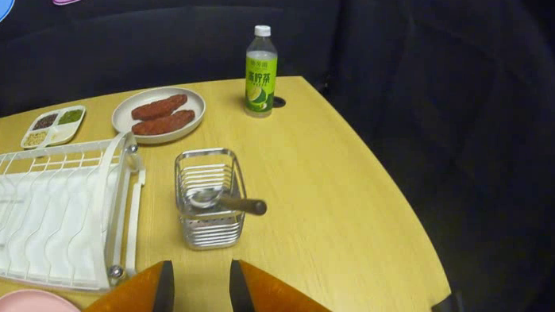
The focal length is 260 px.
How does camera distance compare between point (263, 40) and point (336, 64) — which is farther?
point (336, 64)

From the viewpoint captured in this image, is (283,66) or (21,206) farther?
(283,66)

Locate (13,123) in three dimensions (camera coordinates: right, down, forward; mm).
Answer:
(-699, -117, 427)

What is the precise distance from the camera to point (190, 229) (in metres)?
0.258

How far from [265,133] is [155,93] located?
0.291 meters

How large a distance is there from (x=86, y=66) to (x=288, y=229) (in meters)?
0.696

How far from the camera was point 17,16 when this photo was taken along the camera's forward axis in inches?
12.49

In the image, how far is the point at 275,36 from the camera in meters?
0.736

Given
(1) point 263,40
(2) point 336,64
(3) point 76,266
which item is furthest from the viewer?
(2) point 336,64

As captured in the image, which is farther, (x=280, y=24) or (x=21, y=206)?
(x=280, y=24)

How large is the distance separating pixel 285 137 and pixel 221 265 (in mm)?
294

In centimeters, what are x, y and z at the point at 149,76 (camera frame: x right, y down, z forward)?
(-35.3, -27.1, 65.3)

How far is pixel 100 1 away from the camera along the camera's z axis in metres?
0.435

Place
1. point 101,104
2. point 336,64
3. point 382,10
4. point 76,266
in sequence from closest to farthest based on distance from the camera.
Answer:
point 76,266, point 101,104, point 382,10, point 336,64

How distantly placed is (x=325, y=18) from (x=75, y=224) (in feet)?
3.042

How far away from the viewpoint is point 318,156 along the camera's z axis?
0.460 meters

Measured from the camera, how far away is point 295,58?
823mm

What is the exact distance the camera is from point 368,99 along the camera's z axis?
0.866m

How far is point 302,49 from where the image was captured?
812 millimetres

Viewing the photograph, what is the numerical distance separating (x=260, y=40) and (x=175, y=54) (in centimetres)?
34.3

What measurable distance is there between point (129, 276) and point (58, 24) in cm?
71.3

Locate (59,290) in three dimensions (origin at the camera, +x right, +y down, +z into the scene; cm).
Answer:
(-24.6, 19.4, 19.0)

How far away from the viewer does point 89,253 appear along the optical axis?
23.8 cm
